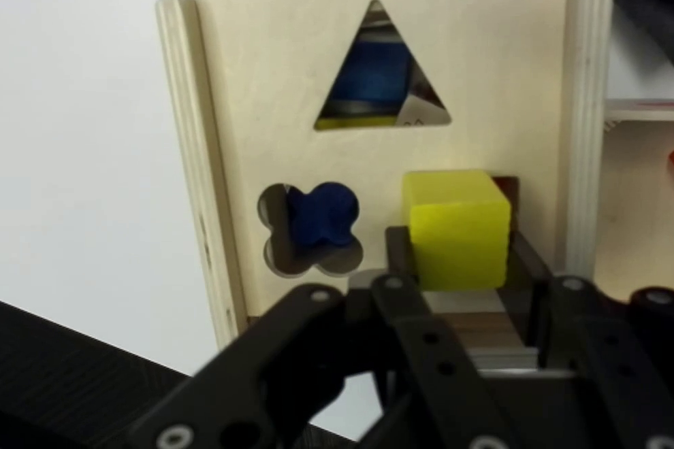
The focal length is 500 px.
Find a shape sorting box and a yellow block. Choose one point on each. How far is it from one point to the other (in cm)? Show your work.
Shape sorting box: at (500, 60), depth ≈ 16.5 cm
Yellow block: at (459, 234), depth ≈ 15.9 cm
Offset in the image plane ≈ 5.9 cm
Depth offset = 16.5 − 15.9 = 0.6 cm
Distance = √(offset in the image plane² + depth offset²) = √(5.9² + 0.6²) = 5.9 cm
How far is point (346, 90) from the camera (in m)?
0.257
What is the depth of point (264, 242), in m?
0.193
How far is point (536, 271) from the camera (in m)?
0.137
